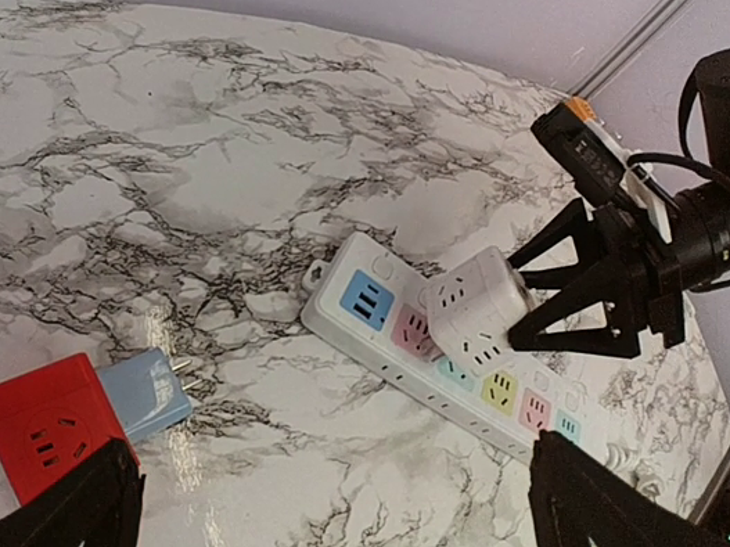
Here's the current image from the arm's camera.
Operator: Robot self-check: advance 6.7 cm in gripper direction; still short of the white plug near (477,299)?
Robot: Yes
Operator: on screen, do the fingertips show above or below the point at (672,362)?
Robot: Below
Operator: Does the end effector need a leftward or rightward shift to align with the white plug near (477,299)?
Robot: right
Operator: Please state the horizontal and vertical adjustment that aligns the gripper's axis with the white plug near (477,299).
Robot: 8.2 cm to the right / 5.8 cm down
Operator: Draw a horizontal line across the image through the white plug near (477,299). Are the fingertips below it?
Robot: Yes
